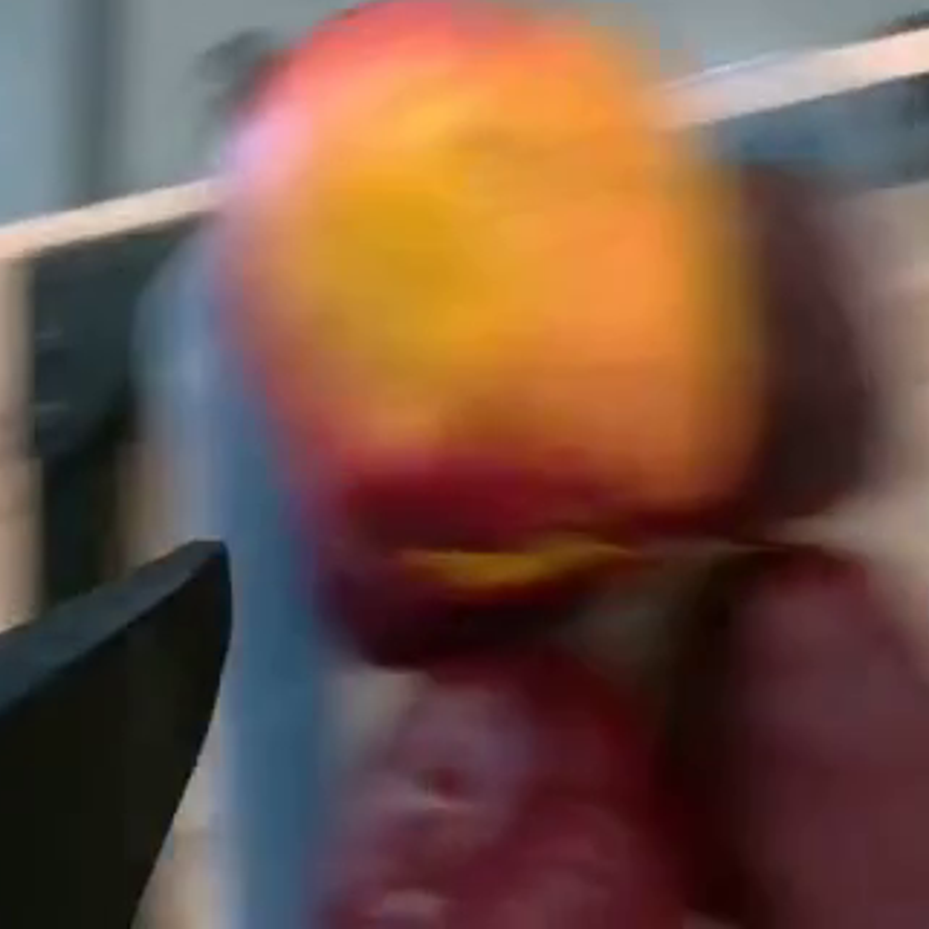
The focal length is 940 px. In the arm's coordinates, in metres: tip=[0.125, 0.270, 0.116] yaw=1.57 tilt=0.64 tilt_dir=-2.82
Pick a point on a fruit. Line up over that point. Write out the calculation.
Fruit: pixel (507, 829)
Going straight down, the gripper lands at: (650, 610)
Gap right in the picture: about -0.023 m
Gap up in the picture: about -0.036 m
Picture right, in the arm's axes = (cos(yaw), sin(yaw)) = (cos(1.57), sin(1.57)) = (0.001, 1.000)
Picture up, in the arm's axes = (-sin(yaw), cos(yaw)) = (-1.000, 0.001)
Move = gap right * picture right + gap up * picture up = -0.023 * (0.001, 1.000) + (-0.036) * (-1.000, 0.001) = (0.036, -0.023) m
New position = tip + move = (0.125, 0.270) + (0.036, -0.023) = (0.161, 0.247) m
Length of the move = sqrt(0.036^2 + (-0.023)^2) = 0.043 m
Lined up before moving (within 0.02 m)? 0.043 >= 0.02, so no
